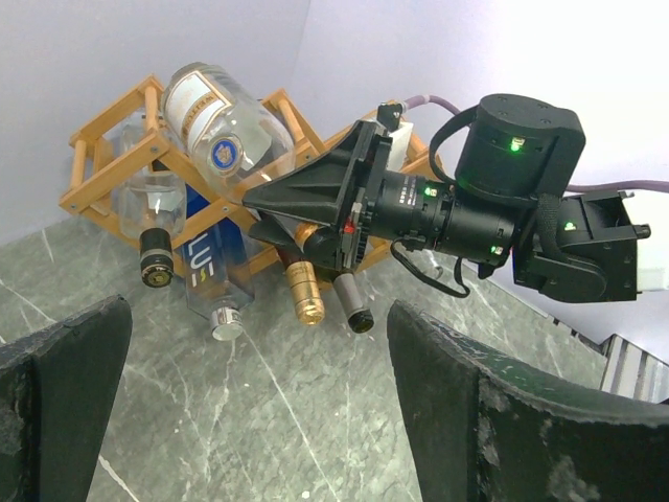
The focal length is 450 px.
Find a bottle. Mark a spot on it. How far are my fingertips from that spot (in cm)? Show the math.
Where the fingertips would meet: at (257, 307), depth ≈ 14.9 cm
Bottle: at (235, 138), depth ≈ 41.1 cm
Ahead = object depth − fingertip depth = 41.1 − 14.9 = 26.2 cm
Right of the fingertips ≈ -3.0 cm
Down from the fingertips ≈ -12.2 cm
Straight-line distance = √(ahead² + right² + down²) = √(26.2² + (-3.0)² + (-12.2)²) = 29.1 cm
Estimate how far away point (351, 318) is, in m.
0.515
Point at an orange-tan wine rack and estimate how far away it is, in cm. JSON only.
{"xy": [148, 151], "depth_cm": 42.2}
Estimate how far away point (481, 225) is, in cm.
34.0
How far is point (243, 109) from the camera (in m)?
0.420
